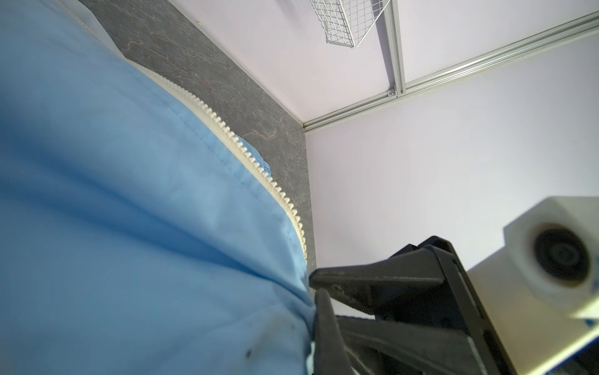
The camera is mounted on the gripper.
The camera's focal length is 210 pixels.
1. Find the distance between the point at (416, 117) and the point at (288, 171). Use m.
0.490 m or so.
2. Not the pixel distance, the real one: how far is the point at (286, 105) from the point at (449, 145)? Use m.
I'd say 0.576 m.
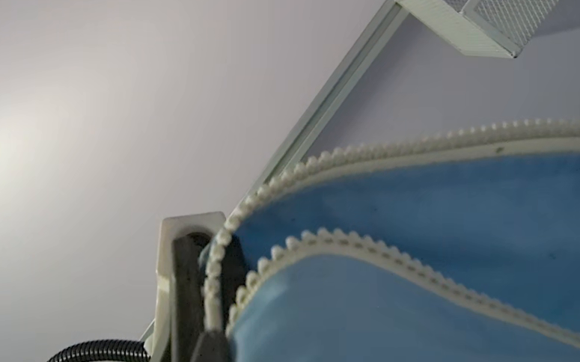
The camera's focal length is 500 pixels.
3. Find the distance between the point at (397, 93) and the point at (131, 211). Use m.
0.369 m or so.
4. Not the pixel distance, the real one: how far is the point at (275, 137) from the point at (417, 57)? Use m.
I'd say 0.193 m.
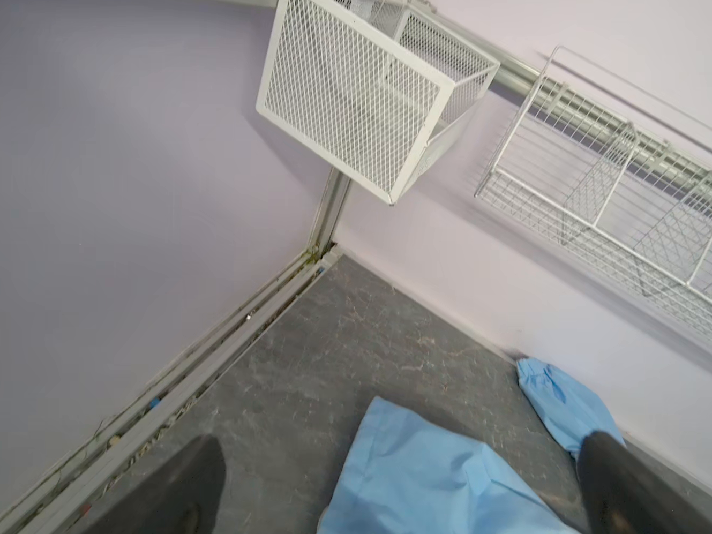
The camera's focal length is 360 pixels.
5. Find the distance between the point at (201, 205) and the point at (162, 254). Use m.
0.055 m or so.
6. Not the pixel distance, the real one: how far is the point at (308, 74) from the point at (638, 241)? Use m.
I'd say 0.495 m.
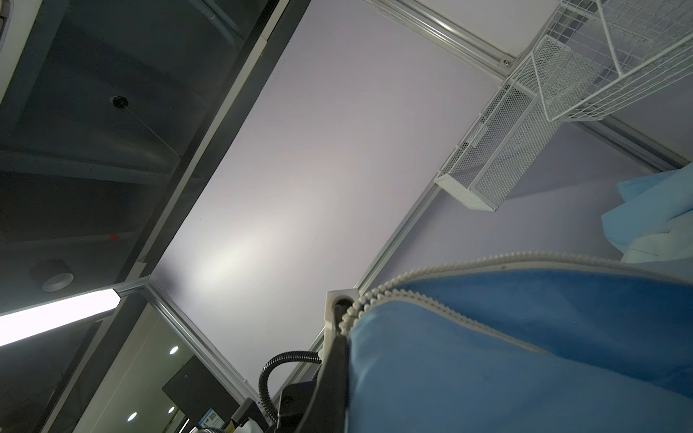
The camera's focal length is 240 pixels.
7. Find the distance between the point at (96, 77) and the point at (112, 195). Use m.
0.873 m or so.
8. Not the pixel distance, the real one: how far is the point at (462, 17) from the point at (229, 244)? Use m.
I'd say 0.794 m.
